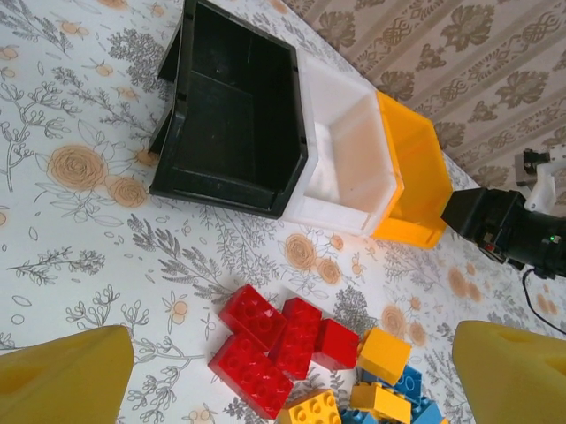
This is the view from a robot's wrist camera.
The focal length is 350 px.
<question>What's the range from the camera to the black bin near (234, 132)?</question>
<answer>0.375 m</answer>
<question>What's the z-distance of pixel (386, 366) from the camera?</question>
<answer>0.310 m</answer>
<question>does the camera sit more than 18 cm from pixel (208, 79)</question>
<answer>yes</answer>
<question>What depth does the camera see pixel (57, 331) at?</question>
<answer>0.222 m</answer>
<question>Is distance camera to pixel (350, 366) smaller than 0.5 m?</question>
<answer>yes</answer>
